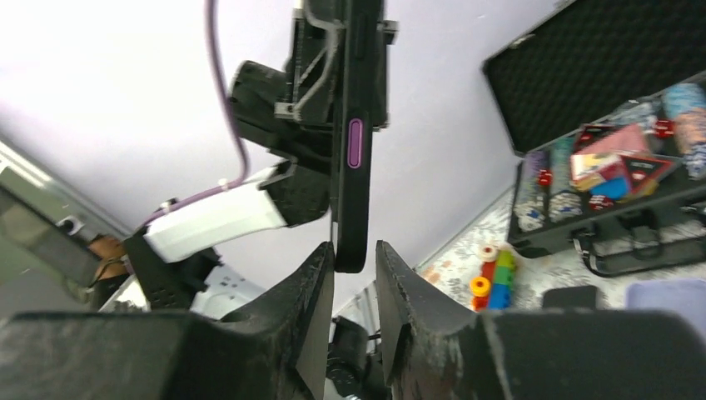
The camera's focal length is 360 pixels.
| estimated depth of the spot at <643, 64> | 53.8 cm |
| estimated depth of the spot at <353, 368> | 50.7 cm |
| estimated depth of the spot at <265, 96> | 32.2 cm |
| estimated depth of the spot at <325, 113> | 22.0 cm |
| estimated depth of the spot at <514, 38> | 65.5 cm |
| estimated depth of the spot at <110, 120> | 70.2 cm |
